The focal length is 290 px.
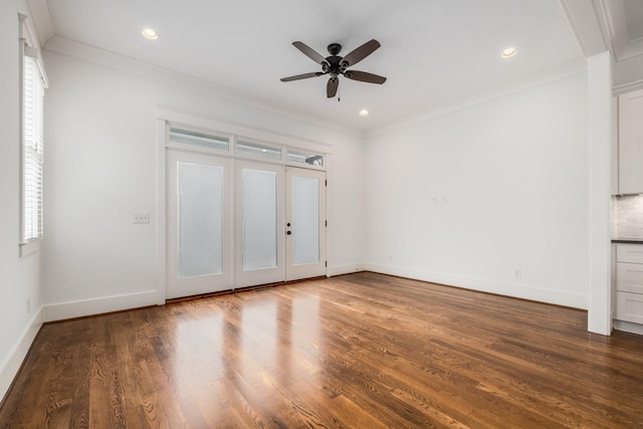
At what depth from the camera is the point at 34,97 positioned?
270 cm

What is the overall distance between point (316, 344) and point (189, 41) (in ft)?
11.5

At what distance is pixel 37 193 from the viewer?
114 inches

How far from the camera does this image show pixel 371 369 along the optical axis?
7.11 ft

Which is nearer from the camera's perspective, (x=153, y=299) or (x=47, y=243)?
(x=47, y=243)

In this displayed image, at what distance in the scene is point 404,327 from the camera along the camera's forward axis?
9.91 feet

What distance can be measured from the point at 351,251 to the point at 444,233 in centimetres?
196

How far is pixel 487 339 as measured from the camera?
2.71 m

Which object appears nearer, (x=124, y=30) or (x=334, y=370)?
(x=334, y=370)

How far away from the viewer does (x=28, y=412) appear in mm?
1707

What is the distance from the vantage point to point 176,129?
13.4 feet

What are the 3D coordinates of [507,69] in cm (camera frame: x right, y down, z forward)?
(249, -193, 382)

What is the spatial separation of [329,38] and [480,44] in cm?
173

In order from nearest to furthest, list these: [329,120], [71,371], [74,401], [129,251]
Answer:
[74,401] < [71,371] < [129,251] < [329,120]

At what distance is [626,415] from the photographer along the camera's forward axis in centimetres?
164

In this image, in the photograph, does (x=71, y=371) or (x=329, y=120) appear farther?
(x=329, y=120)

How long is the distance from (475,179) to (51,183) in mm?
5656

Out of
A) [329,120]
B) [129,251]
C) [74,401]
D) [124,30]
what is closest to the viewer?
[74,401]

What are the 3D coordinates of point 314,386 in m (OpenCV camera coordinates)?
(-0.04, 1.17, 1.95)

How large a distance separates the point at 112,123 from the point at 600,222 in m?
5.51

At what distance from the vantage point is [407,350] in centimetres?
248

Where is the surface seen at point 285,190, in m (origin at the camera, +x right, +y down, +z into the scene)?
(-0.64, -0.43, 5.16)

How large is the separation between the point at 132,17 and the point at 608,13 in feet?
14.5
